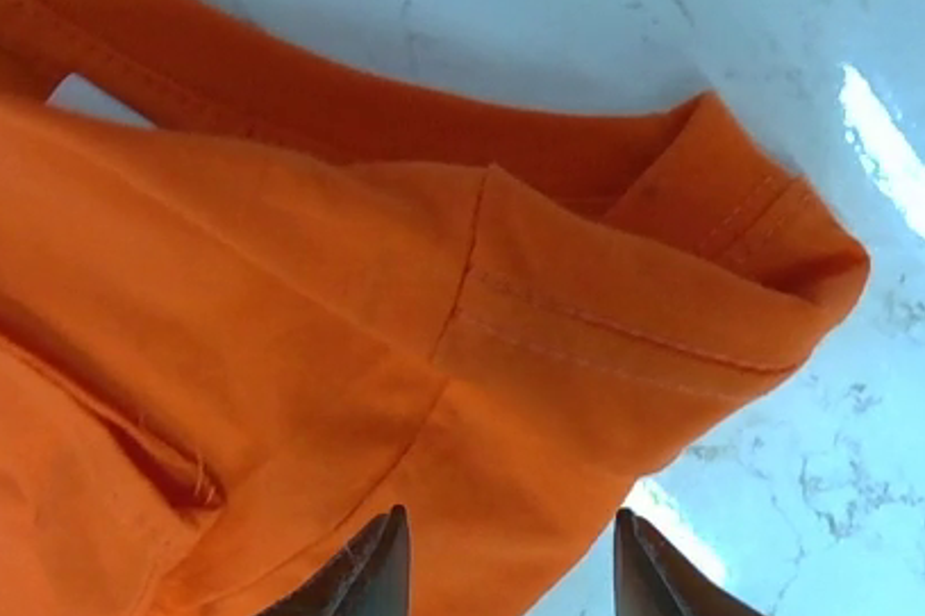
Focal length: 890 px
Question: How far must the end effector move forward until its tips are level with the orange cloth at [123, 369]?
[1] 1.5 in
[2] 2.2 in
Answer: 2

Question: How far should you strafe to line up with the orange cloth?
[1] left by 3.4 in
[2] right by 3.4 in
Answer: 1

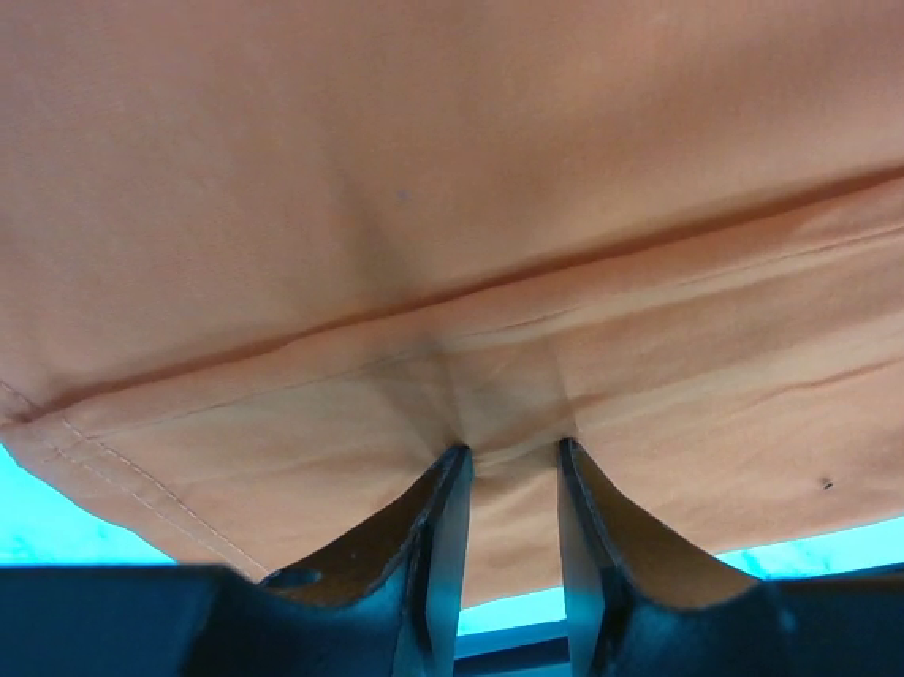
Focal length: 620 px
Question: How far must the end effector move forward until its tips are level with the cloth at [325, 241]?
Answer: 0.3 in.

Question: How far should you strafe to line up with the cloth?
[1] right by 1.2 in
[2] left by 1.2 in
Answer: 2

